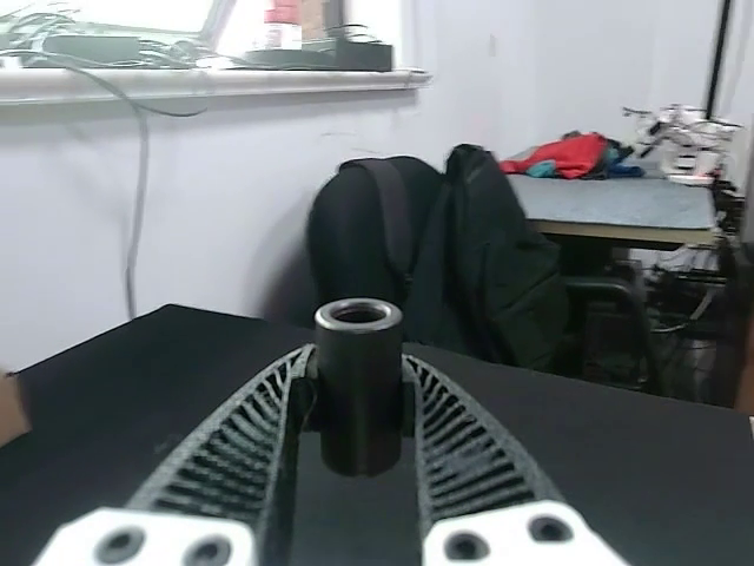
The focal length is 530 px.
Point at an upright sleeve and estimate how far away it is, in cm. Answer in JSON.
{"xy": [358, 376], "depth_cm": 11.9}
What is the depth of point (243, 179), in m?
0.745
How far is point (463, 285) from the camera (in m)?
0.859
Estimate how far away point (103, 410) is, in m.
0.437
